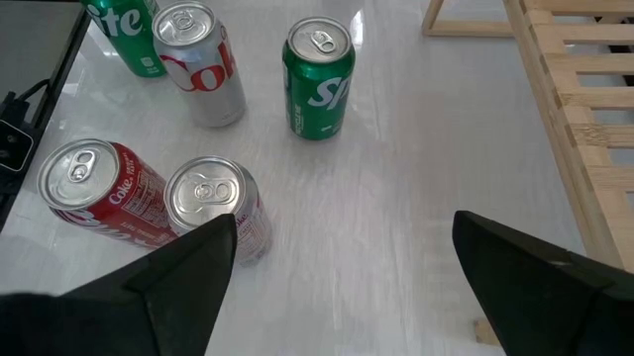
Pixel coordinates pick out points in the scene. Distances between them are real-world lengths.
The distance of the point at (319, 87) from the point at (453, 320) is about 24.4 cm.
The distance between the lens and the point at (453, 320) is 29.2 cm.
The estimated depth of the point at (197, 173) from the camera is 21.6 cm.
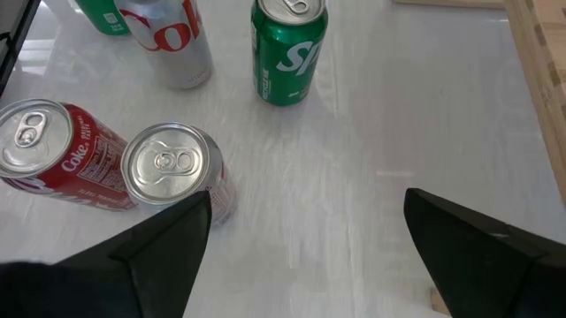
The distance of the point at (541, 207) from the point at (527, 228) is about 3.2 cm.
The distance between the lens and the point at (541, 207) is 30.4 cm.
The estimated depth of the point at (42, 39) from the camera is 34.8 cm.
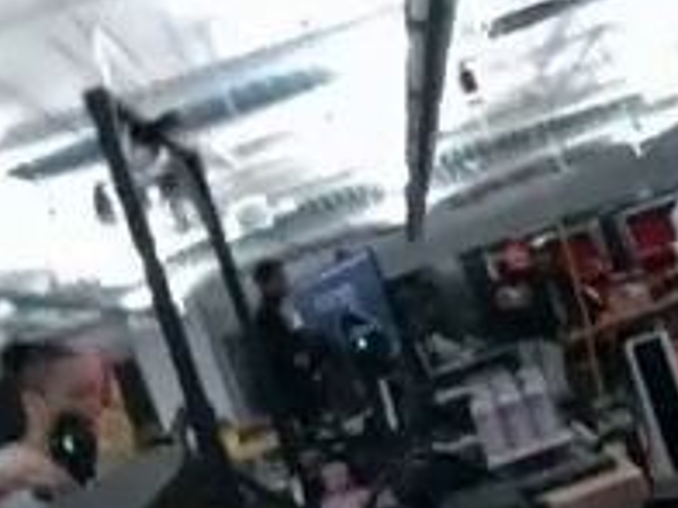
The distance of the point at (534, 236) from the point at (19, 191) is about 210.5 cm.
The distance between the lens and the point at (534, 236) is 461.6 cm.
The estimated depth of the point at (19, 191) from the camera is 464.3 cm.
